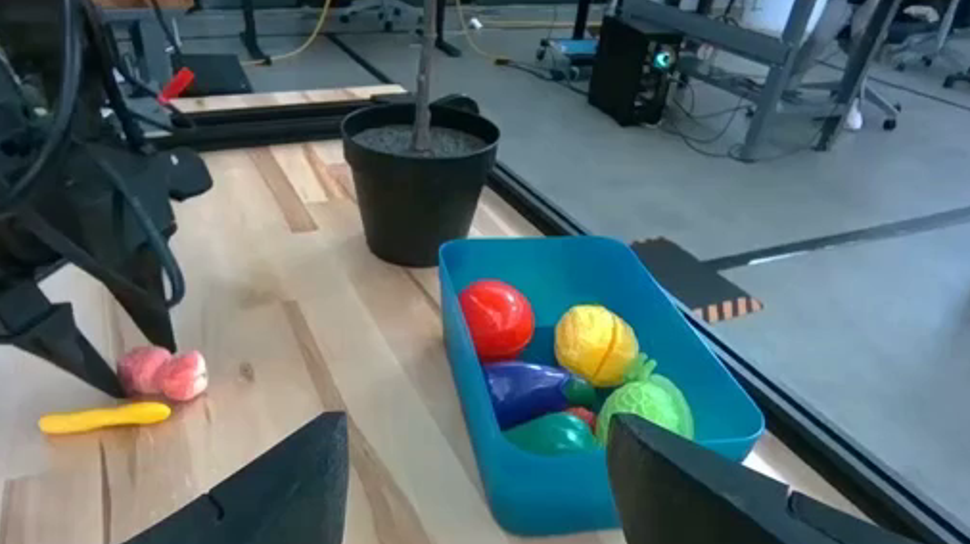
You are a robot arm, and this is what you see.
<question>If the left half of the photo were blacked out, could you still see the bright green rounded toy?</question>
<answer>yes</answer>
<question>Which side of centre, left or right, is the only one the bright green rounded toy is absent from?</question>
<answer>left</answer>
